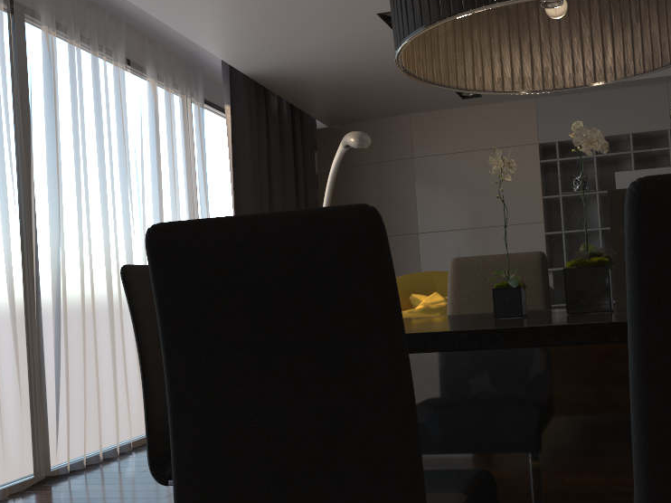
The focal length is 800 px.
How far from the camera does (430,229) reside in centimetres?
722

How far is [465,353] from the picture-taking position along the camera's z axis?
1.95 m

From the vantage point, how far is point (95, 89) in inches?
196

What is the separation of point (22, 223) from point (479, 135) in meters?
4.08

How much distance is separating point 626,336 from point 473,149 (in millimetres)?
5862

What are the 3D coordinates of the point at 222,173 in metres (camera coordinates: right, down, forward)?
(-0.92, -0.65, 6.87)

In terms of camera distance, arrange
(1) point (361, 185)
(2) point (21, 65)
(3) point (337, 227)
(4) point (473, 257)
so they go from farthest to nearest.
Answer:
(1) point (361, 185), (2) point (21, 65), (4) point (473, 257), (3) point (337, 227)

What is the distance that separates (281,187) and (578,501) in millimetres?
5154

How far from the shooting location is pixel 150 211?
5537 millimetres

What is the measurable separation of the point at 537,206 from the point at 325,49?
253 centimetres

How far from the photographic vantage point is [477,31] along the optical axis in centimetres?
179

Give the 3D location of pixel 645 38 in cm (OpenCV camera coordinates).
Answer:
(75, -52, 186)

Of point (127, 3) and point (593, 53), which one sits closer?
point (593, 53)

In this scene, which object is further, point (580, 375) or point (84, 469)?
point (84, 469)

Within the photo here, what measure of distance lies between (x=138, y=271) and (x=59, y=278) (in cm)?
243

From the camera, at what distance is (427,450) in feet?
6.50

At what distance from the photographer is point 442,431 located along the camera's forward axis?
1.97 m

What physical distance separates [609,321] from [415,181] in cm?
595

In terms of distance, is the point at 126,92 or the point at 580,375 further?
the point at 126,92

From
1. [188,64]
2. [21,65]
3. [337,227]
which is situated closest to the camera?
[337,227]

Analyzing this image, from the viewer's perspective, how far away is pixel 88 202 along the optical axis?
4839 mm

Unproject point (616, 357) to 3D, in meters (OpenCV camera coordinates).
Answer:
(0.66, 0.25, 1.81)

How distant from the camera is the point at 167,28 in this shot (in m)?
5.51
